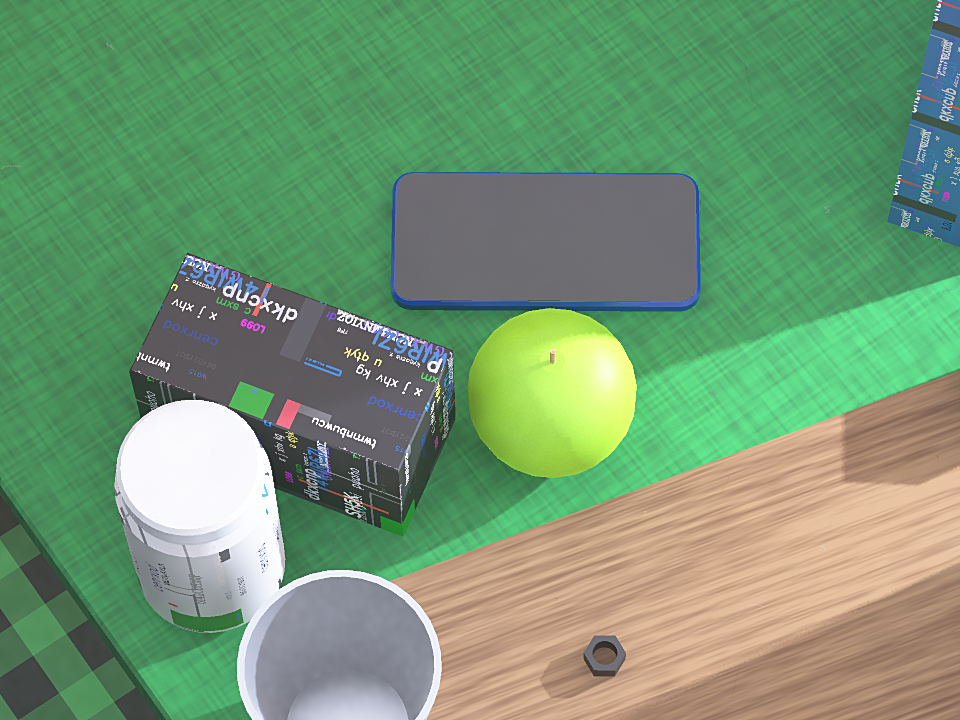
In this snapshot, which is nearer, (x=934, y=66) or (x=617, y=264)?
(x=934, y=66)

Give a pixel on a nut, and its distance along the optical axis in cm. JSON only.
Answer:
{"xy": [609, 644], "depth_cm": 149.4}

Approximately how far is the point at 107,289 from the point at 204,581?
191 millimetres

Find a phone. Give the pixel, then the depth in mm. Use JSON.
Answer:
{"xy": [545, 241], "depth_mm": 1572}

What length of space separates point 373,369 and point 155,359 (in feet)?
0.309

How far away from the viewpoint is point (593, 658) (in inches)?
58.60

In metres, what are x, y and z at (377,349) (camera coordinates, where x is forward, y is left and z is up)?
(1.475, 0.044, 0.005)

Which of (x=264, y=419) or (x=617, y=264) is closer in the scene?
(x=264, y=419)

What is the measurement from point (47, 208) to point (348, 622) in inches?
10.59

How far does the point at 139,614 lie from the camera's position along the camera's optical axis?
1508mm

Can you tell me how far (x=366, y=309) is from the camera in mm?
1568

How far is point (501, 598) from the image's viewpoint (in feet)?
4.951

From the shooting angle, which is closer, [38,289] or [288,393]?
[288,393]

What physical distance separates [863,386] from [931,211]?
86mm

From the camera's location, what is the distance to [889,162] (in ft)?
5.240

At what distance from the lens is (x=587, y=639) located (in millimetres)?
1501

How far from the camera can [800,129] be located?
1.605 meters

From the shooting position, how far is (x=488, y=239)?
1.573 m

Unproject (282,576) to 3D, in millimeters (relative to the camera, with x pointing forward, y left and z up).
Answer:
(1507, 87, -95)
